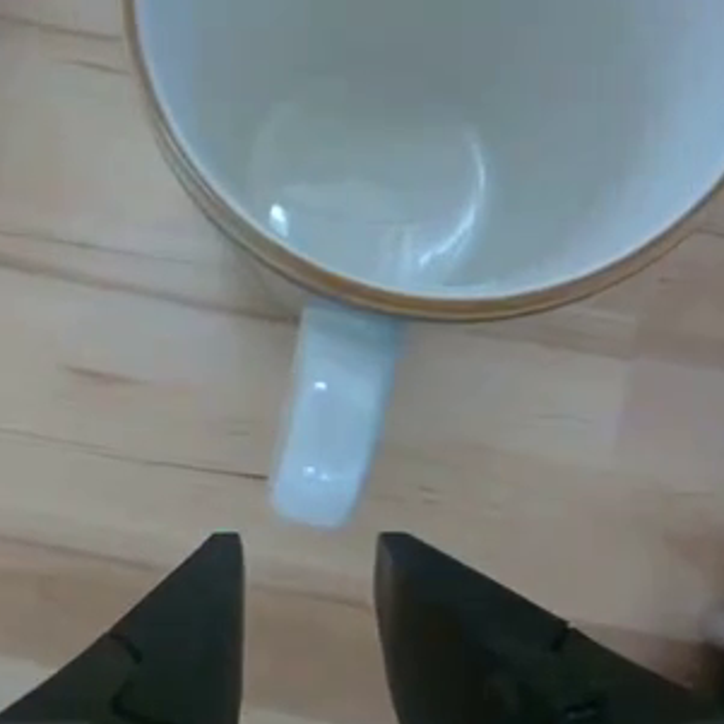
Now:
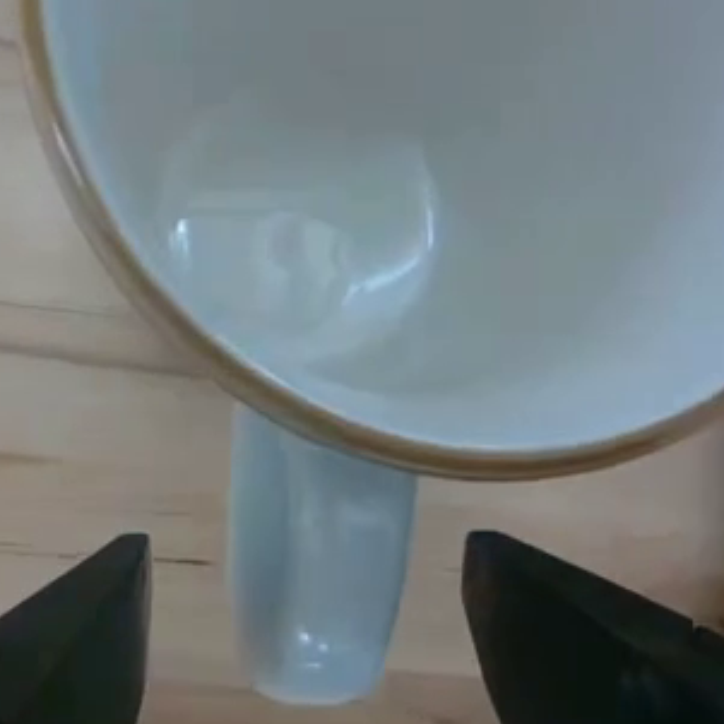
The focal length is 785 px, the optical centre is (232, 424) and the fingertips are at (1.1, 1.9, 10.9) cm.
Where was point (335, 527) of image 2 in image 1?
[324, 387]
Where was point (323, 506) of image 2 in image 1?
[316, 368]
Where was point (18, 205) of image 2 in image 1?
[137, 172]
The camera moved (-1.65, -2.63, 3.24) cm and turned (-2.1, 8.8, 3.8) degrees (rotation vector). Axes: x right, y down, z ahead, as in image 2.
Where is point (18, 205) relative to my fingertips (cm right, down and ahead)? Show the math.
Match in image 1: (137, 172)
Lens distortion: small
Without the rotation = (137, 172) rotated by (2.1, -8.8, -3.8) degrees = (-9, 142)
Disparity in y = 142 − 205 = -63 px
Pixels from centre = 142 − 424 = -282 px
Depth = (focal length × move down − pixels from centre × move ahead) ÷ disparity = (785 × (-2.63) − (-282) × 3.24) ÷ (-63) = (-2064.55 − (-913.68)) ÷ (-63) = -1150.87 ÷ (-63) = 18.3 cm
Right of the camera = (x − centre x) × depth ÷ focal length = (18 − 232) × 18.3 ÷ 785 = -5.0 cm
Down from the camera = (y − centre y) × depth ÷ focal length = (205 − 424) × 18.3 ÷ 785 = -5.1 cm
From the fingertips = (right, down, depth) − fingertips = (-5.0, -5.1, 18.3) − (1.1, 1.9, 10.9) = (-6.1, -7.0, 7.4) cm
Between the fingers? no
